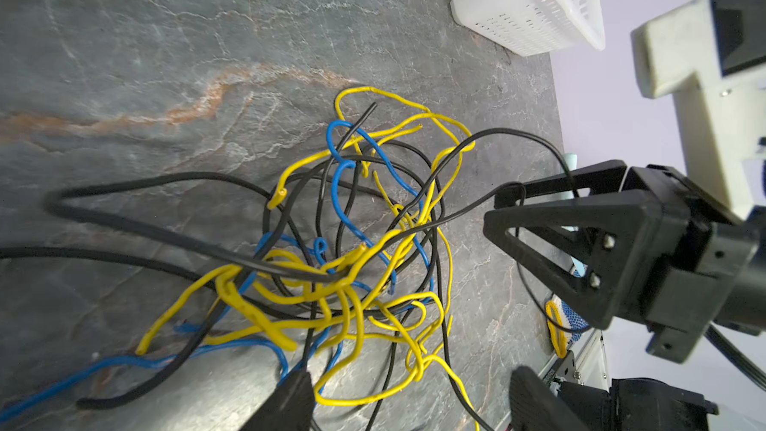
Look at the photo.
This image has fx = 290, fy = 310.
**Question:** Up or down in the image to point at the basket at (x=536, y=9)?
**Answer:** up

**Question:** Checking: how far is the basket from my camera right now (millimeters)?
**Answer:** 279

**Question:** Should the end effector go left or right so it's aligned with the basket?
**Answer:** right

